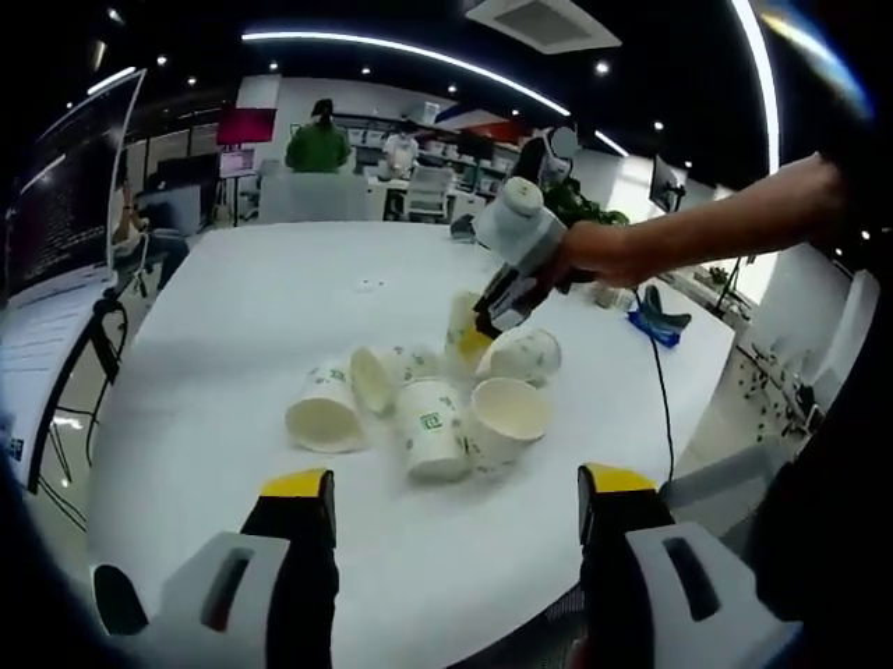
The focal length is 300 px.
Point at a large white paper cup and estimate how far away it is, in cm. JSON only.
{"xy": [429, 404], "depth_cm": 26.6}
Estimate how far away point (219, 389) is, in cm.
27.6
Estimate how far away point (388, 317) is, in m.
0.500
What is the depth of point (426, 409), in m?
0.263
